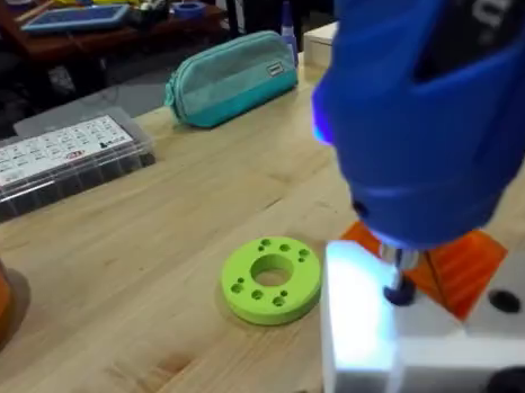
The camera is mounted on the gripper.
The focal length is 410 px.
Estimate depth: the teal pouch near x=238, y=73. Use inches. 25.0 inches
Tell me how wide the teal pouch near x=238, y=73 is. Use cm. 10.0 centimeters
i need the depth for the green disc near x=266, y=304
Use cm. 33.3 centimeters
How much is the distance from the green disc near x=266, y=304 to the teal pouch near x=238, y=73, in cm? 41.6 centimeters
